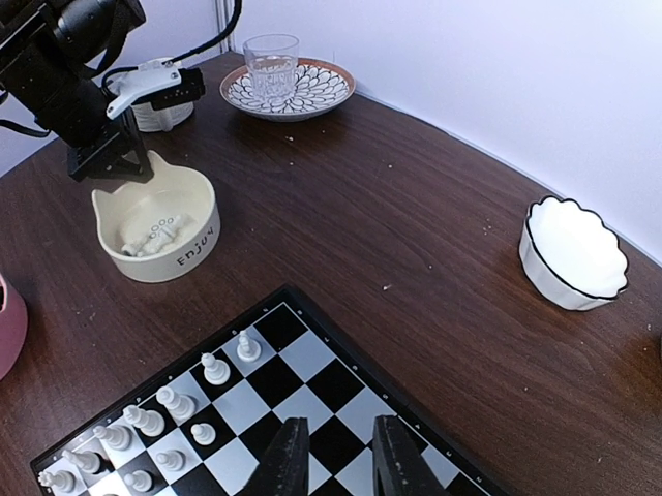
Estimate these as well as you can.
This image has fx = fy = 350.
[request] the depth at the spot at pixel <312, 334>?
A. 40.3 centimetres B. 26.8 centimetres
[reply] B
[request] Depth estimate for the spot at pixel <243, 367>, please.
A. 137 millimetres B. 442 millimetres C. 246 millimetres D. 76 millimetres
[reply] C
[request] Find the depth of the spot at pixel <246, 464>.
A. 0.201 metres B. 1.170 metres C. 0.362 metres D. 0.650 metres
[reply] A
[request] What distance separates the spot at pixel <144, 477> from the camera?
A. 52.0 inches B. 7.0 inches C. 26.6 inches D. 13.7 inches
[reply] B
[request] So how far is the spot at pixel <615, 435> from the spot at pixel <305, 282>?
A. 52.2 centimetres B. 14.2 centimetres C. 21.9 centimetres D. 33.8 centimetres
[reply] D
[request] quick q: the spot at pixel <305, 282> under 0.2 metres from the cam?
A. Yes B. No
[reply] B
